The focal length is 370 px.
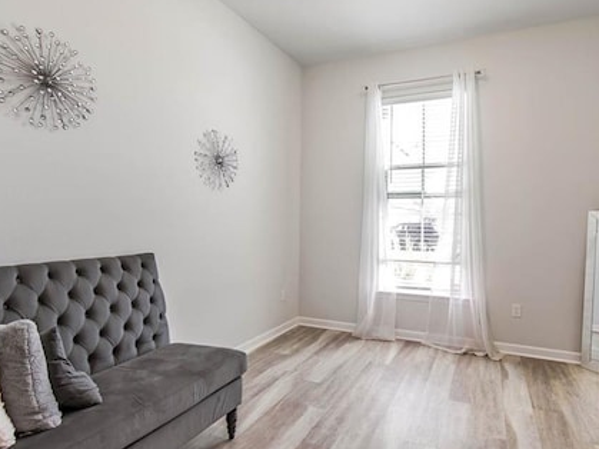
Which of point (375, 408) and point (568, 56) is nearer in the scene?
point (375, 408)

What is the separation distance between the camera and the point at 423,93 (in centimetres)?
352

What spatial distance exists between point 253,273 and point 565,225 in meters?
2.85

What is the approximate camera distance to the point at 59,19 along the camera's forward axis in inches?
82.4

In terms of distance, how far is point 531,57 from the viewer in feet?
9.96

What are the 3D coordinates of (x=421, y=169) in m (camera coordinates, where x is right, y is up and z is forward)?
(1.25, 0.56, 3.57)

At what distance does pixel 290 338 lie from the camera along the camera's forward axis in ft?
12.6

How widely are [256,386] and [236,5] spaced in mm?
3044

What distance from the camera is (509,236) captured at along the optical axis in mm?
3160

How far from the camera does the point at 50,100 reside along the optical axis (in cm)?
206

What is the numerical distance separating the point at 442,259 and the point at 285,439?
86.0 inches

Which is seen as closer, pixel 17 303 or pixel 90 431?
pixel 90 431

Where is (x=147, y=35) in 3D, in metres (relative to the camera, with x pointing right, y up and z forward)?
(-0.96, 1.24, 2.55)

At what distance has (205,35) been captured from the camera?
9.77 feet

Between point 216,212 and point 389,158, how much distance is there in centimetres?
181

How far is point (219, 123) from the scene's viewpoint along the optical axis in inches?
124

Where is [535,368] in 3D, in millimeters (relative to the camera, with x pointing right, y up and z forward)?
(1967, -1193, 2834)

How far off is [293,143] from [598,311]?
3277 millimetres

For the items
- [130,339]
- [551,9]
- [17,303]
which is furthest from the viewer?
[551,9]

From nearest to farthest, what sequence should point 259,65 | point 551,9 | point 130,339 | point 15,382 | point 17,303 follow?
point 15,382 → point 17,303 → point 130,339 → point 551,9 → point 259,65

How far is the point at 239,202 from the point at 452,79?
7.65 feet

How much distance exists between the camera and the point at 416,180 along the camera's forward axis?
3.60 m
